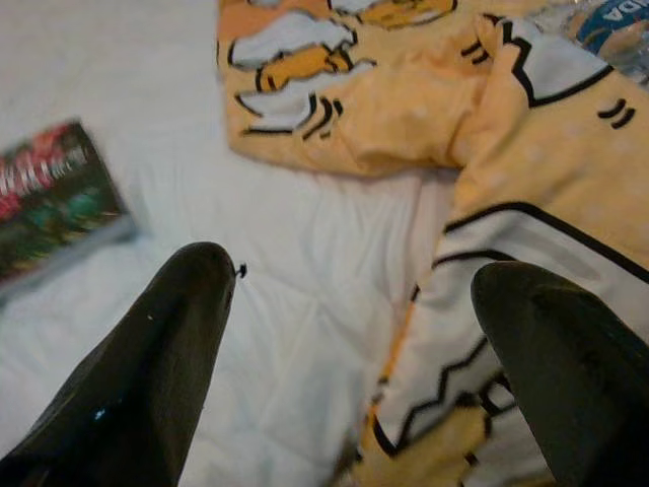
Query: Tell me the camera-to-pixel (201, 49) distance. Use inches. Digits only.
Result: 20.2
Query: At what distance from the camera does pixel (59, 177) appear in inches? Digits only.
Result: 14.4
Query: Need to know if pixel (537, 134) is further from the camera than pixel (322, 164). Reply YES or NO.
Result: NO
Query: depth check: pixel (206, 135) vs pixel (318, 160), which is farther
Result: pixel (206, 135)
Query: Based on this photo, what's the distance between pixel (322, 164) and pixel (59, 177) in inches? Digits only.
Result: 9.4
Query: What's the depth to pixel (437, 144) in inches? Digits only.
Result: 10.8
